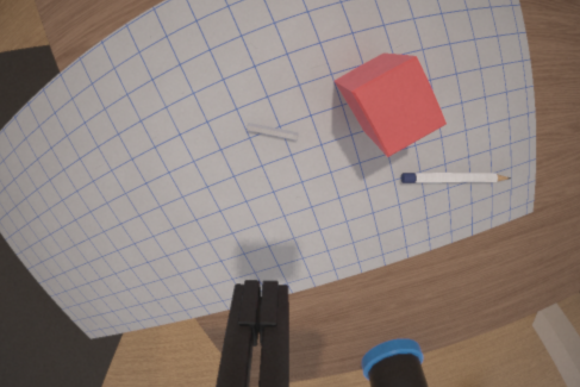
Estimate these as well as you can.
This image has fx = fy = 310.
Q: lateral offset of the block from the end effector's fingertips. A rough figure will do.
right: 70 mm

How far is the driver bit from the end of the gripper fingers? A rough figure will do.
approx. 156 mm

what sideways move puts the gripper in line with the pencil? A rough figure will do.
right: 157 mm

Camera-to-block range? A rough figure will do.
approx. 162 mm

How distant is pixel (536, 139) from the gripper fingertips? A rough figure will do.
approx. 312 mm

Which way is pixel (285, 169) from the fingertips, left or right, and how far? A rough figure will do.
right: 8 mm

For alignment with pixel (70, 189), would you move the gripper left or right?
left

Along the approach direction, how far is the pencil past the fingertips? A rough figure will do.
approx. 155 mm

